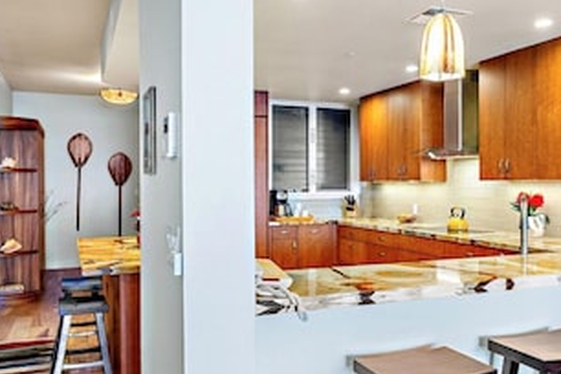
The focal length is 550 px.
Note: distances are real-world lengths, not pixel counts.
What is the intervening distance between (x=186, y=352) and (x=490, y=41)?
3.20 meters

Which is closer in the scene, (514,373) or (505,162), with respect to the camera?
(514,373)

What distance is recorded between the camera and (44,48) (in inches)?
207

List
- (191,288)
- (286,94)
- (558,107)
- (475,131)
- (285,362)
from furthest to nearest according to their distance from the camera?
(286,94) → (475,131) → (558,107) → (285,362) → (191,288)

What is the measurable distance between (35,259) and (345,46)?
4500mm

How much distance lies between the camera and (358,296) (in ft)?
5.39

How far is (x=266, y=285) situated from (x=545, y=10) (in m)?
2.45

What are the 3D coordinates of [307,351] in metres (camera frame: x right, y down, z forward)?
(0.09, 0.54, 1.80)

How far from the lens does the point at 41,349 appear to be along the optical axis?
14.6 feet

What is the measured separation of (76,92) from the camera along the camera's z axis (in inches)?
299

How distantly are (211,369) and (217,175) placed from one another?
1.56 ft

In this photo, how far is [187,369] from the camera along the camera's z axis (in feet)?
4.45

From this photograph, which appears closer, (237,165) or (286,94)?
(237,165)

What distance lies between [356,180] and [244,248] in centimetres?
566

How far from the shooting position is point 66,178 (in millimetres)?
7733

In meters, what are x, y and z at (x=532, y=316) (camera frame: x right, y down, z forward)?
(1.01, 0.52, 2.09)

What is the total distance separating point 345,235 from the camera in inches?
246

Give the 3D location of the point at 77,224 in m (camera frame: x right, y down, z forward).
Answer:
(-2.65, 0.51, 7.74)

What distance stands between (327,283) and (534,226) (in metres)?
2.89

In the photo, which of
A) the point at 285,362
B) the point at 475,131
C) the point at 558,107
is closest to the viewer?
the point at 285,362

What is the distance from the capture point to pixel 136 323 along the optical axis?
3.17 metres

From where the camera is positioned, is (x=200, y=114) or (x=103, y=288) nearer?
(x=200, y=114)

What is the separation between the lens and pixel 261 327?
175 cm
